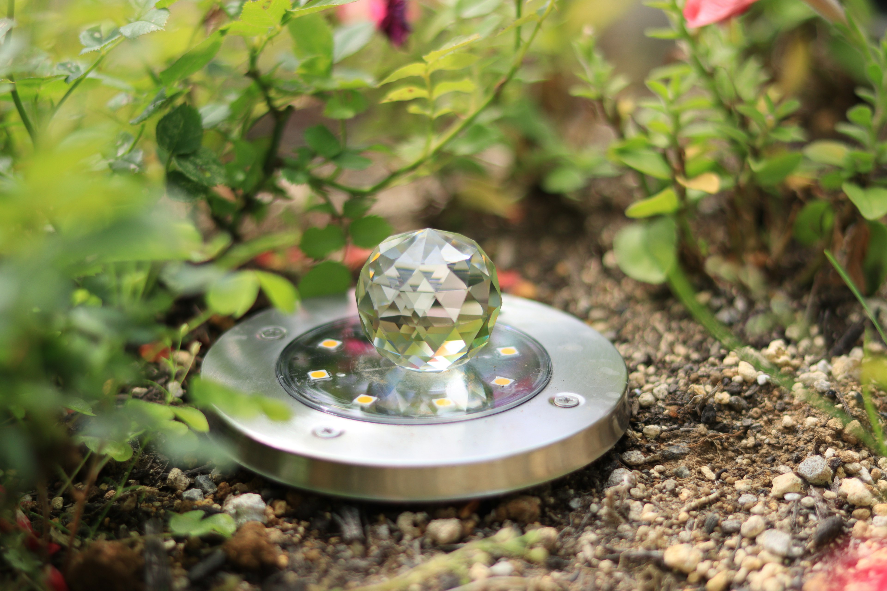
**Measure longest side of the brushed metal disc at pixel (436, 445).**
~4.3 inches

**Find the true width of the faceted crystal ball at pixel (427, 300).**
~1.5 inches

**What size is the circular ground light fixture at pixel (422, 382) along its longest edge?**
~4.6 inches

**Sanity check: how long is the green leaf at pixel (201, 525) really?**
~0.7 inches

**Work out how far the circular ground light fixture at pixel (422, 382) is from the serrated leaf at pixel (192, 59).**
~4.6 inches

